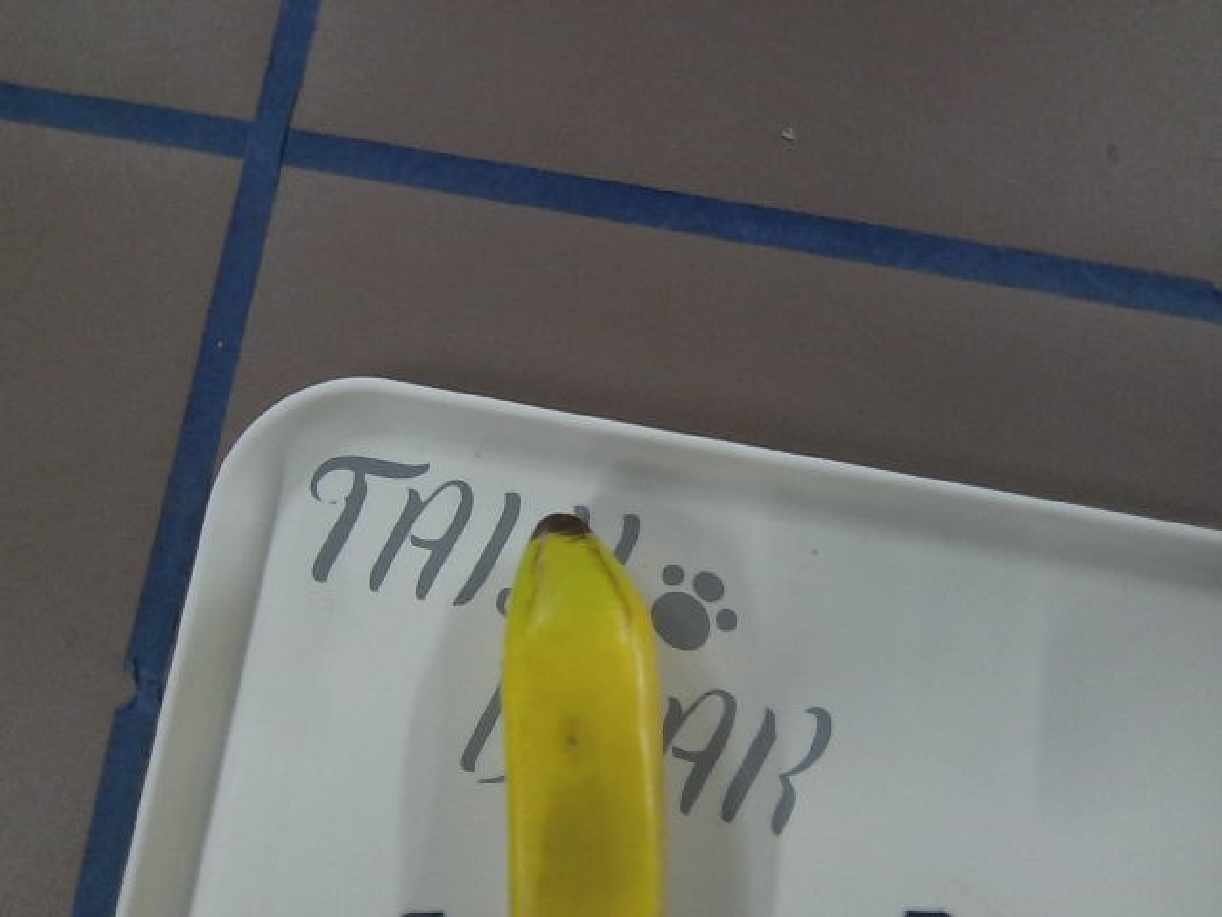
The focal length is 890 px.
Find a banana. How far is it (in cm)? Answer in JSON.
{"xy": [579, 692], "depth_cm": 16.9}
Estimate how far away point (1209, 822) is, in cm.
19.7
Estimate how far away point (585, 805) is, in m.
0.166
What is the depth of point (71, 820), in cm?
20.6
